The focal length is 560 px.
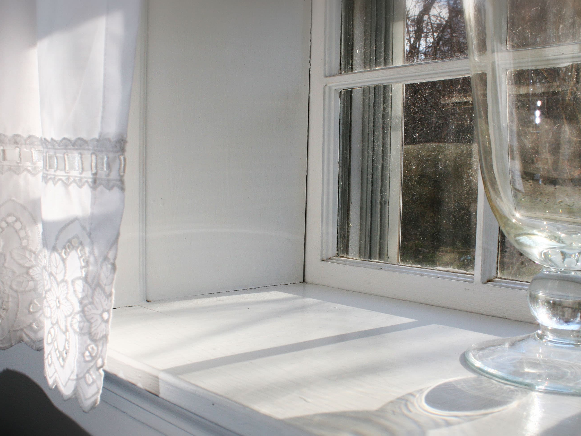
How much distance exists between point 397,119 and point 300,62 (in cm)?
23

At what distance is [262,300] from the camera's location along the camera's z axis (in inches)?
36.4

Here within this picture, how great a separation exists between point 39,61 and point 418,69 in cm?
57

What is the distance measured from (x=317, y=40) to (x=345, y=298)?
49cm

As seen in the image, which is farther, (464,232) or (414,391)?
(464,232)

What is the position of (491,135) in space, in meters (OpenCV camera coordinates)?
(0.19, -0.08, 0.52)

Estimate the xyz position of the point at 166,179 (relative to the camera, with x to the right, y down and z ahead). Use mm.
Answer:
(-198, -61, 902)

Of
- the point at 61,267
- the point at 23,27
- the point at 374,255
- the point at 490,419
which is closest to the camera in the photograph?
the point at 490,419

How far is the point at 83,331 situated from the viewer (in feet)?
1.91

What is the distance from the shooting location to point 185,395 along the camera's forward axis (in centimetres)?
54

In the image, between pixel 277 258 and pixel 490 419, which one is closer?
pixel 490 419

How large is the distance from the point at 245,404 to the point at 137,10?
0.42 metres

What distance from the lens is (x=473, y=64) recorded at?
539mm

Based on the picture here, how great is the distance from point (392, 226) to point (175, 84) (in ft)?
1.45

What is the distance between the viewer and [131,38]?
607 mm

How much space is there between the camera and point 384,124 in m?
1.00

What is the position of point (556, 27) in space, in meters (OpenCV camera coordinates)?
(0.23, -0.16, 0.48)

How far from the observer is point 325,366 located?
59 cm

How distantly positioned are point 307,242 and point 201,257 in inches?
9.1

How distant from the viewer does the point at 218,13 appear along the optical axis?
95 centimetres

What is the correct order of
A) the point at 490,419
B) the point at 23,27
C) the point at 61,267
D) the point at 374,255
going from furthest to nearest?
1. the point at 374,255
2. the point at 23,27
3. the point at 61,267
4. the point at 490,419

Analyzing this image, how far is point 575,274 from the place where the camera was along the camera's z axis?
0.50 meters

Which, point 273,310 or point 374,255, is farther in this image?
point 374,255
